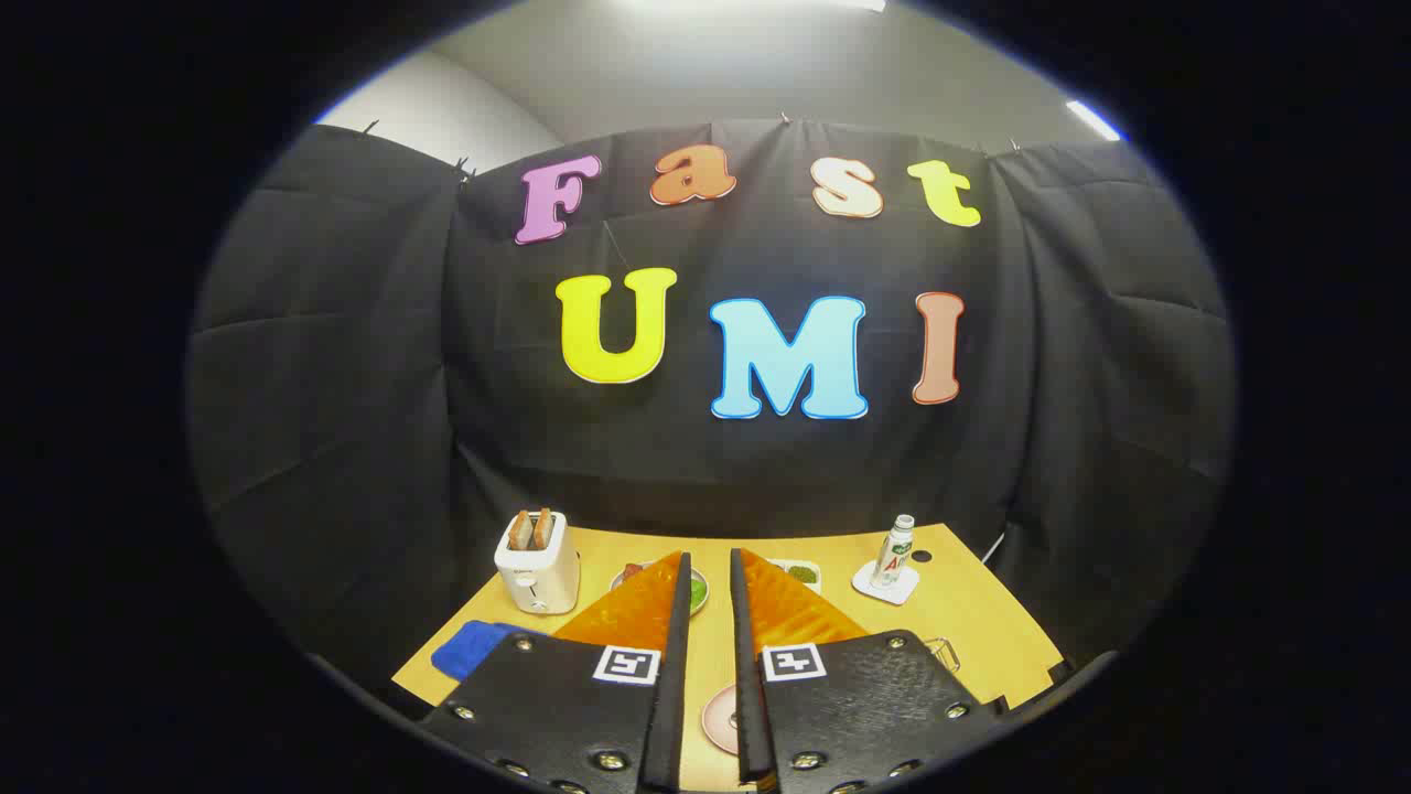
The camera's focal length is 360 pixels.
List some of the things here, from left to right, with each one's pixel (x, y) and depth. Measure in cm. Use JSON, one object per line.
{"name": "toast slice", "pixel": [521, 529], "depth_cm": 51.0}
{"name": "white toaster", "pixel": [546, 581], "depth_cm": 45.0}
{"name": "colorful letter cutout", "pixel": [552, 186], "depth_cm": 66.5}
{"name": "colorful letter cutout", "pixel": [580, 297], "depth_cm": 72.3}
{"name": "colorful letter cutout", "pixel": [696, 171], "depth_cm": 65.9}
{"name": "colorful letter cutout", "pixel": [824, 345], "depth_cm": 72.6}
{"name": "colorful letter cutout", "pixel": [843, 189], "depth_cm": 65.6}
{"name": "white bottle", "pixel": [894, 551], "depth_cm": 56.7}
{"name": "white square coaster", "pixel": [902, 589], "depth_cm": 57.8}
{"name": "colorful letter cutout", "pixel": [937, 384], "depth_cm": 73.7}
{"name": "colorful letter cutout", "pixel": [941, 186], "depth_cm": 63.1}

